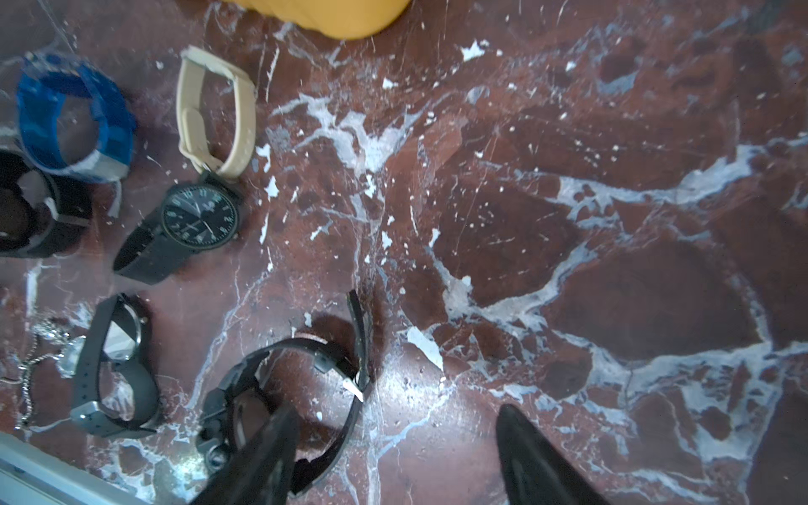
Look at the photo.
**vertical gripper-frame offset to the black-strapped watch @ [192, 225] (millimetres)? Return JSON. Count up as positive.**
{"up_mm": 26}

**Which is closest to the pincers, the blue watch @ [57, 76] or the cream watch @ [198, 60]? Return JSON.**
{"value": "cream watch"}

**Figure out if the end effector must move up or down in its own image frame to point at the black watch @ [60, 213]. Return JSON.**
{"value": "up"}

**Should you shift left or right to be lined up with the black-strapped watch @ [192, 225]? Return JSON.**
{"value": "left"}

